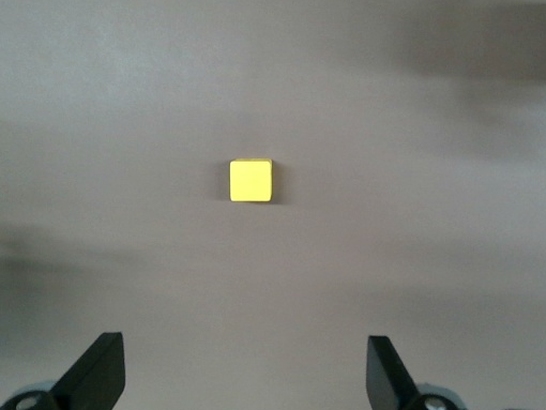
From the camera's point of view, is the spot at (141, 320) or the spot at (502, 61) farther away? The spot at (141, 320).
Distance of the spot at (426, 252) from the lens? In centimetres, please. 55.4 centimetres.
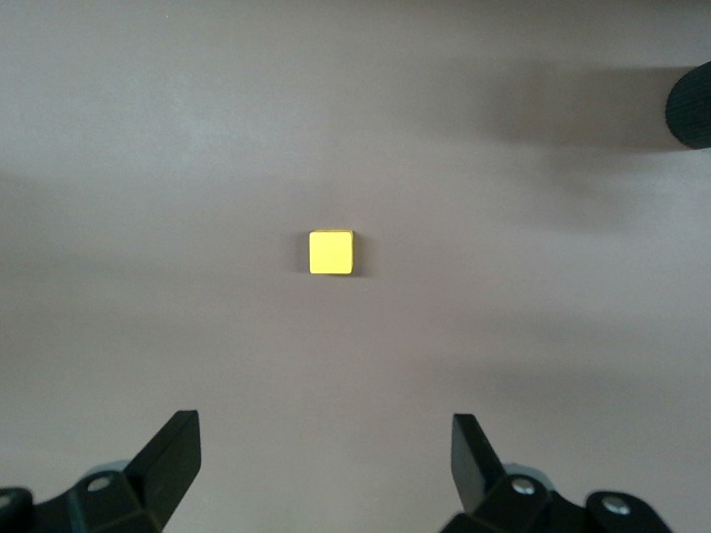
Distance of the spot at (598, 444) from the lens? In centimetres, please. 56.9 centimetres.
